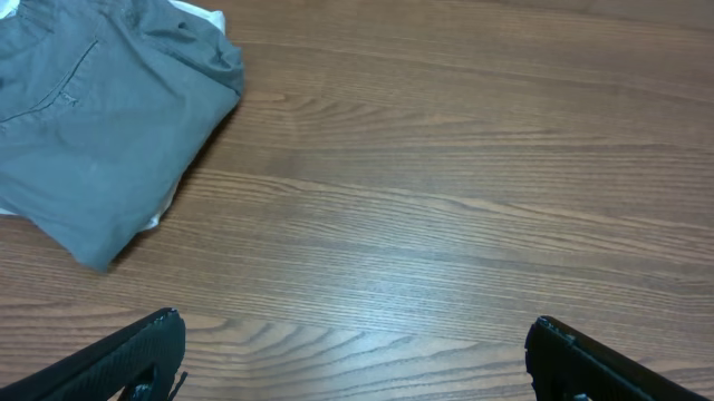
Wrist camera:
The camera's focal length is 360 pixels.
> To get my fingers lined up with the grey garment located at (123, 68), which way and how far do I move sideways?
24.1 centimeters left
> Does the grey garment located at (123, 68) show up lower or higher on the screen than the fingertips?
Higher
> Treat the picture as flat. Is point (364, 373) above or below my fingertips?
Below
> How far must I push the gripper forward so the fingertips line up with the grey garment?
31.8 centimeters
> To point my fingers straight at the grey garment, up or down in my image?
Up
